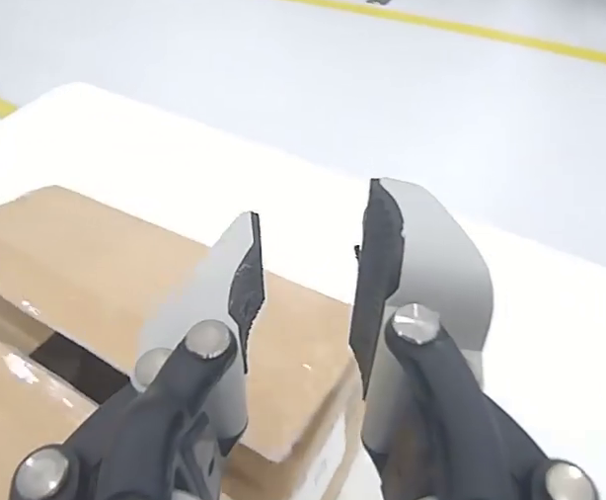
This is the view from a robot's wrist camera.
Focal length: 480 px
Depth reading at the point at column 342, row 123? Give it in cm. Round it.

approx. 170 centimeters

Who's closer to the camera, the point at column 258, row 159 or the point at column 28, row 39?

the point at column 258, row 159

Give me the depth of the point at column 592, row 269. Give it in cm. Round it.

approx. 49 centimeters

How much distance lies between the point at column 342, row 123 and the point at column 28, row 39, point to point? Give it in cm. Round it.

approx. 174 centimeters

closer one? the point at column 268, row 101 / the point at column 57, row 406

the point at column 57, row 406

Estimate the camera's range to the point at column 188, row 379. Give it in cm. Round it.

approx. 8 centimeters

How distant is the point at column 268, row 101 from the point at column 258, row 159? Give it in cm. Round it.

approx. 124 centimeters

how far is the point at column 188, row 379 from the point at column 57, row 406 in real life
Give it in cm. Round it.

approx. 23 centimeters

